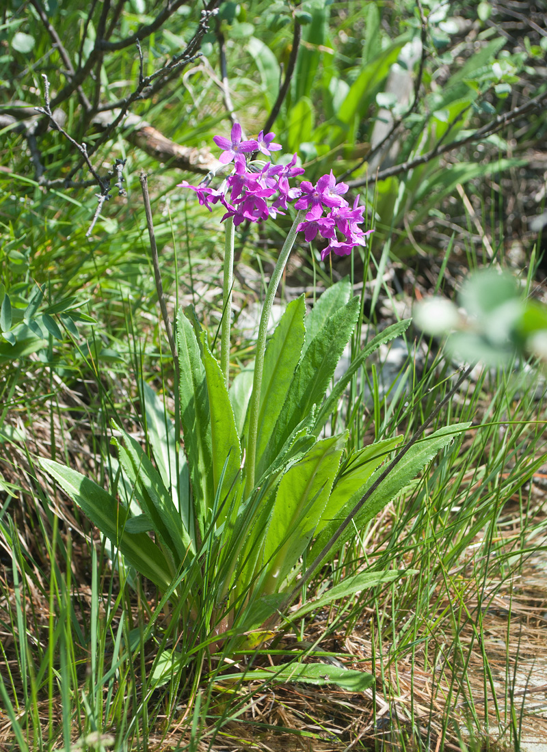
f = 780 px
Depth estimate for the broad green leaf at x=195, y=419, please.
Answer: 58.4 cm
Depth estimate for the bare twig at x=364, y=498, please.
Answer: 49.0 cm
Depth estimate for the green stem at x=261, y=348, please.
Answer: 53.9 cm
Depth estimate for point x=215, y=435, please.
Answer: 56.9 cm
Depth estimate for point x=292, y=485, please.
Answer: 54.0 cm
